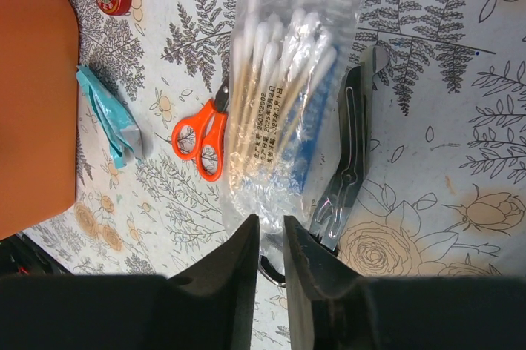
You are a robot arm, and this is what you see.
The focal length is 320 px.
Is the medicine kit box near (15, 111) on the gripper's right or left side?
=> Left.
Left or right: where is the crumpled teal packet relative to the jaws?
=> Left.
